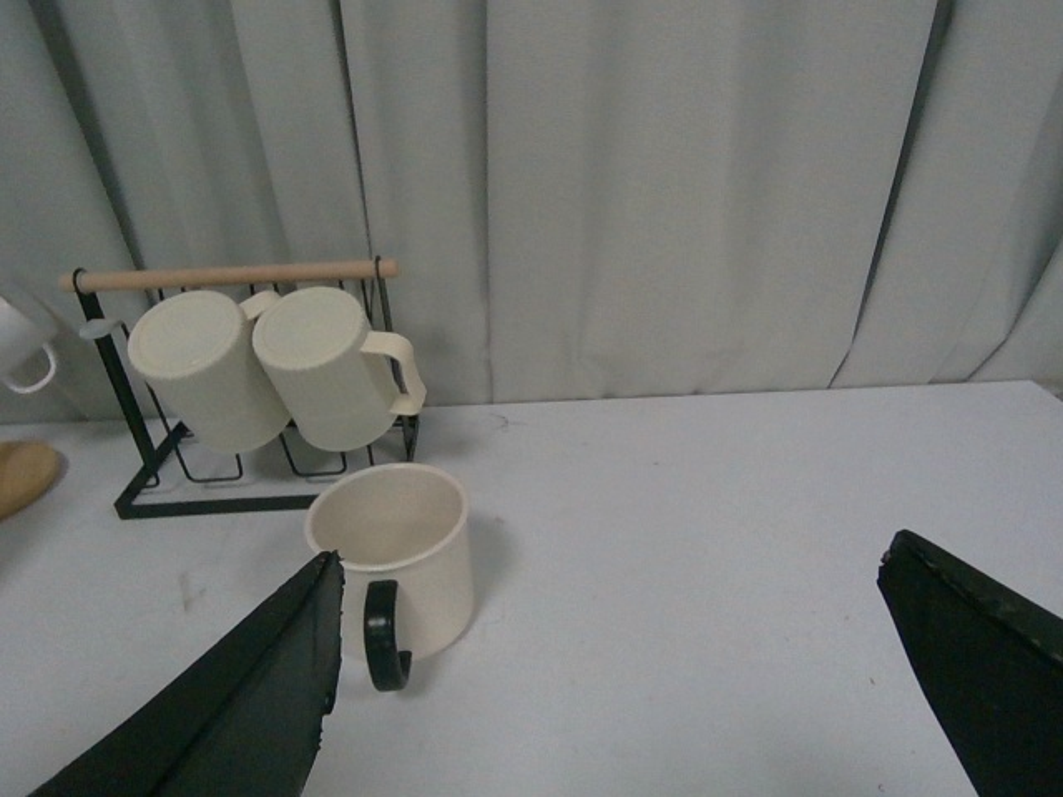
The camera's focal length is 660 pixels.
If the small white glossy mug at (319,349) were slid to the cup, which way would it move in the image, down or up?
down
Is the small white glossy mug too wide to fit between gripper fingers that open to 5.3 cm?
Yes.
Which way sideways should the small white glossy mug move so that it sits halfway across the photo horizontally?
right
